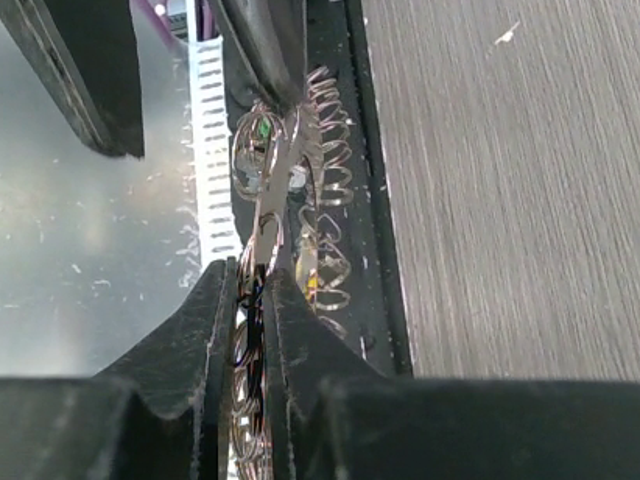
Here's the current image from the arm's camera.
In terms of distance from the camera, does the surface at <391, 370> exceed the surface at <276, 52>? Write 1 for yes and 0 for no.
1
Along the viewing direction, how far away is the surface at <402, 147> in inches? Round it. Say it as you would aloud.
seventeen inches
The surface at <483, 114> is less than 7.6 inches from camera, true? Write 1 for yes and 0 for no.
0
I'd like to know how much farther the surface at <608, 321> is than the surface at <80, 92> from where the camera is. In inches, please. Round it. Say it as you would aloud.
eleven inches
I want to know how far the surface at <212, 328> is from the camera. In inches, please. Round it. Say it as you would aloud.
four inches
